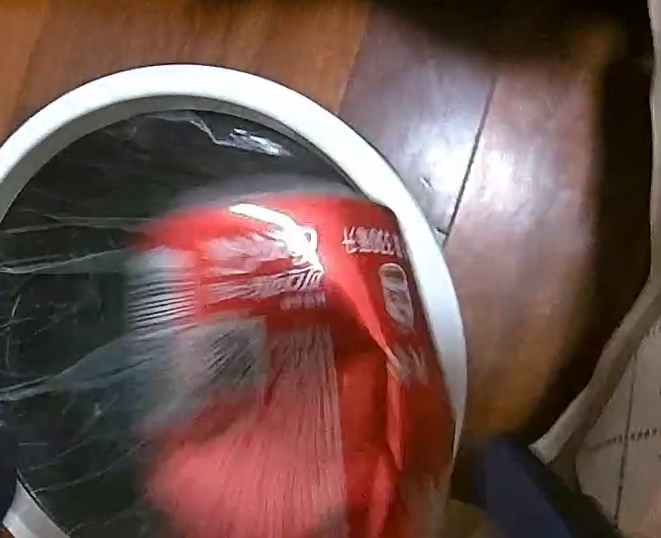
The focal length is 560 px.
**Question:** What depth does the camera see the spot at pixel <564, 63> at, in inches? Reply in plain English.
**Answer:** The spot at pixel <564, 63> lies at roughly 17.6 in from the camera.

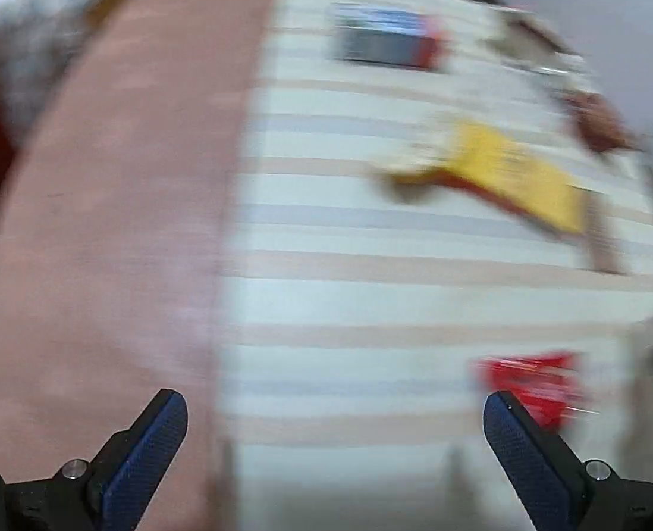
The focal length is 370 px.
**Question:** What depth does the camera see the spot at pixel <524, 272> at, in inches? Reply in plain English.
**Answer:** The spot at pixel <524, 272> lies at roughly 8.7 in from the camera.

